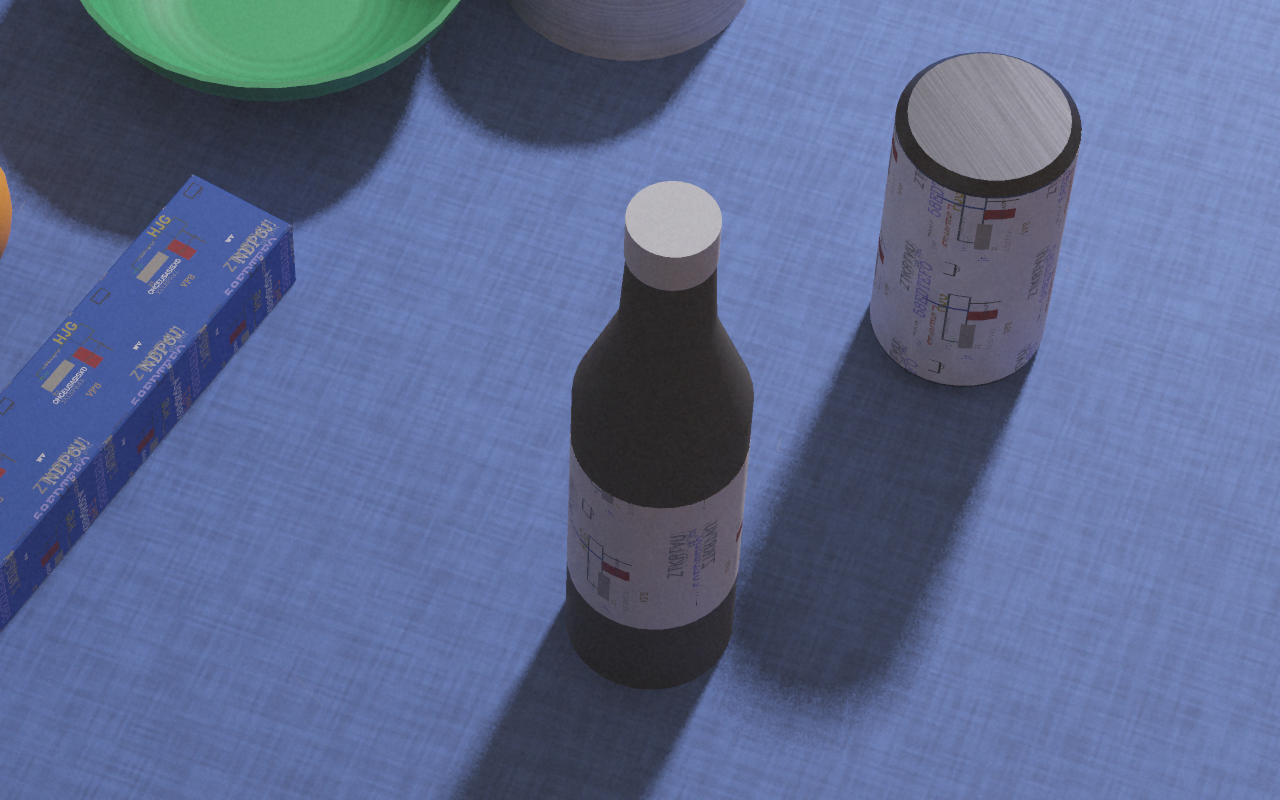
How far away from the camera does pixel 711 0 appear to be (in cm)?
154.1

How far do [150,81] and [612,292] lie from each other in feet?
0.68

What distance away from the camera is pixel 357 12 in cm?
155.8

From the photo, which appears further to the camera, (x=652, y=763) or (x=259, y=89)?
(x=259, y=89)

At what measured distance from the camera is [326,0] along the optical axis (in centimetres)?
156.1

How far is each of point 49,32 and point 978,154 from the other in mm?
399

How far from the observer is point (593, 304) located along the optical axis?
148.3cm

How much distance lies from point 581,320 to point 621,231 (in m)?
0.04

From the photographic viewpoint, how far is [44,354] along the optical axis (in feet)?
4.65

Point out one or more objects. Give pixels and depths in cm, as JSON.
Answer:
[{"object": "bottle", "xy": [659, 457], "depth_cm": 127.0}]

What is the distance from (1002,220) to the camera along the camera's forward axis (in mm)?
1379

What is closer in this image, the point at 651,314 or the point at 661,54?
the point at 651,314

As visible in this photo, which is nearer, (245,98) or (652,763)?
(652,763)

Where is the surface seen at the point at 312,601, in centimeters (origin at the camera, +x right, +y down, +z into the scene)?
(-11.7, 7.2, 140.2)

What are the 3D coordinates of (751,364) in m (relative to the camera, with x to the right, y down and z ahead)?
(0.042, -0.013, 1.469)

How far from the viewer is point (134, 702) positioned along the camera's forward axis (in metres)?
1.38

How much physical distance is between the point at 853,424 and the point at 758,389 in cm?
3.8

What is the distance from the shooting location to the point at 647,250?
1.21 metres
